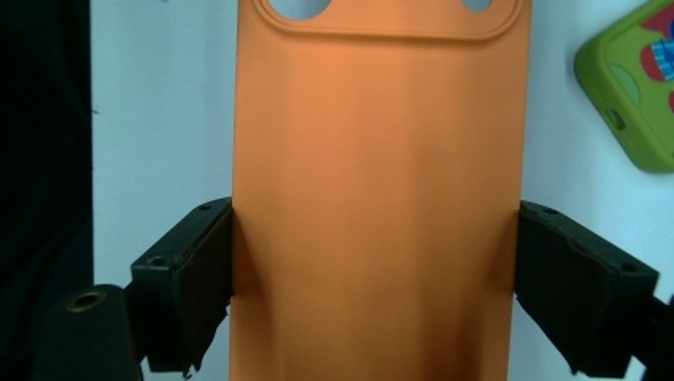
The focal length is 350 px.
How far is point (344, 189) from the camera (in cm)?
7.8
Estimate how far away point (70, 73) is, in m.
0.252
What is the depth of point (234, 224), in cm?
7.9
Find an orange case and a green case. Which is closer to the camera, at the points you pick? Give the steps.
Orange case: at (382, 84), depth ≈ 7.7 cm
Green case: at (625, 57), depth ≈ 16.0 cm
Comparison: 7.7 < 16.0
Closer to the camera: orange case
